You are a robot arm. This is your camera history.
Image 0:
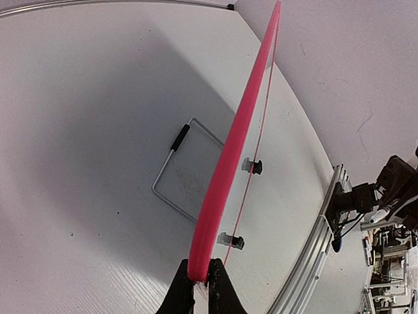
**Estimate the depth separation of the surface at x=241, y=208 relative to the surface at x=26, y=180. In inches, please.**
by 7.4 in

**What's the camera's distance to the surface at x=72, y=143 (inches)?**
10.0 in or so.

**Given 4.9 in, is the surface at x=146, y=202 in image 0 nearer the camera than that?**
No.

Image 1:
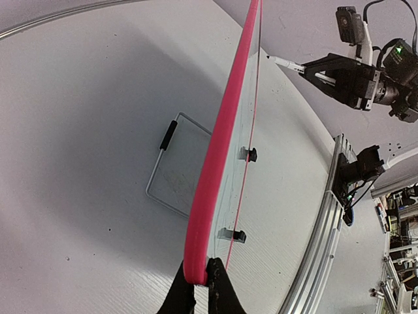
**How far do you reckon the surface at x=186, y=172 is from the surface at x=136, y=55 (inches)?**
9.5 in

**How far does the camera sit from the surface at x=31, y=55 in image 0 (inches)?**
Close to 9.6 in.

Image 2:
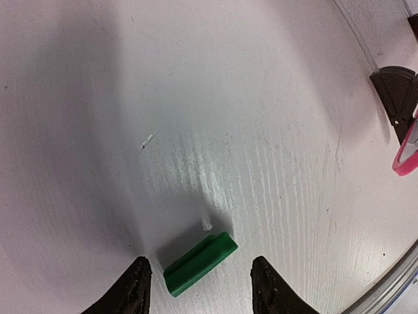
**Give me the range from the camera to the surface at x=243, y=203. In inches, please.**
It's 4.4 in away.

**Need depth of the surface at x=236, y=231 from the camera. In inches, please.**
Roughly 4.4 in.

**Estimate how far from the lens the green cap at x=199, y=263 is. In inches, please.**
Around 4.1 in.

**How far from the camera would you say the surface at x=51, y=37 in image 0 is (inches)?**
Close to 10.7 in.

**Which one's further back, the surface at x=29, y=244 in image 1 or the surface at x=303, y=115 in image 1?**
The surface at x=303, y=115 in image 1, I'd say.

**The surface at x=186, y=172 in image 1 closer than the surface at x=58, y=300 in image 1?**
No.

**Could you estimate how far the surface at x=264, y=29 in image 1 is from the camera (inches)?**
The depth is 27.2 in.

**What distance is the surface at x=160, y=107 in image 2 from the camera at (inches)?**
Around 3.7 in.

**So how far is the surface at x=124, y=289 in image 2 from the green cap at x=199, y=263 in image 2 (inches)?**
Close to 1.9 in.

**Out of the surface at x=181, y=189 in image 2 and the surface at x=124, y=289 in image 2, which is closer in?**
The surface at x=124, y=289 in image 2, I think.

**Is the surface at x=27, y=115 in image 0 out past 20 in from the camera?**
No.

